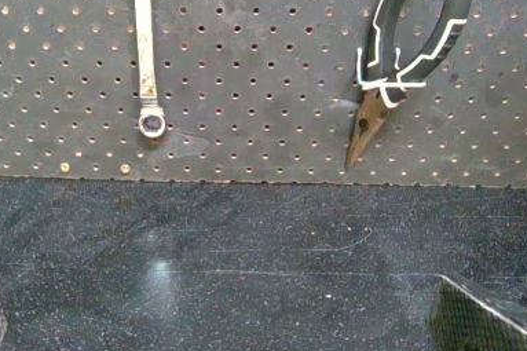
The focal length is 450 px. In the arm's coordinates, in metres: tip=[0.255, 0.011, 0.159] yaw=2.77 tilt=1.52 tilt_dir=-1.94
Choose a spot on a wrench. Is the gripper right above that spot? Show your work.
Wrench: pixel (142, 18)
Spot straight below the gripper: below the picture
Offset right in the picture ≈ -0.060 m
Offset up in the picture ≈ 0.246 m
Picture right, in the arm's axes = (cos(yaw), sin(yaw)) = (cos(2.77), sin(2.77)) = (-0.932, 0.363)
Picture up, in the arm's axes = (-sin(yaw), cos(yaw)) = (-0.363, -0.932)
Move = offset right * picture right + offset up * picture up = -0.060 * (-0.932, 0.363) + 0.246 * (-0.363, -0.932) = (-0.033, -0.251) m
Goal = tip + move = (0.255, 0.011) + (-0.033, -0.251) = (0.222, -0.240) m
Length of the move = sqrt((-0.033)^2 + (-0.251)^2) = 0.253 m
Lined up (within 0.02 m)? 0.253 >= 0.02, so no
